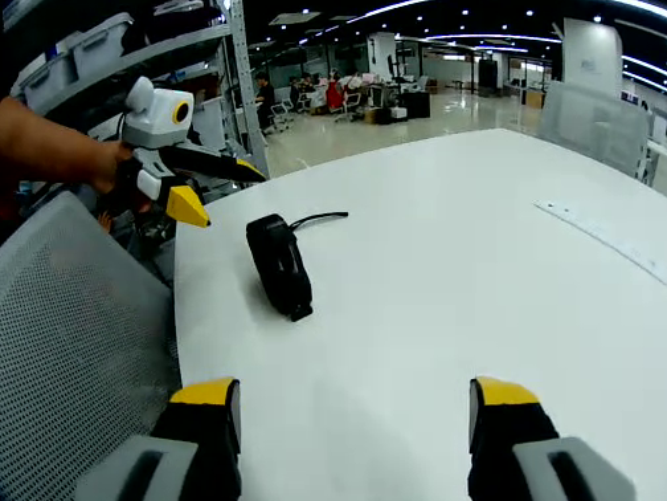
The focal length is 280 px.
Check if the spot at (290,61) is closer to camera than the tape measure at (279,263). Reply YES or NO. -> NO
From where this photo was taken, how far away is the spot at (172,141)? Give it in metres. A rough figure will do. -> 0.28 m
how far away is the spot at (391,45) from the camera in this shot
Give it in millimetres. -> 4978 mm
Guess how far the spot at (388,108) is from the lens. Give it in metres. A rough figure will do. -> 4.10 m
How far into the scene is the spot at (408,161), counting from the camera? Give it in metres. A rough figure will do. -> 0.63 m
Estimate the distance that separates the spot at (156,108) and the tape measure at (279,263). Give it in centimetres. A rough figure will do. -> 22 cm
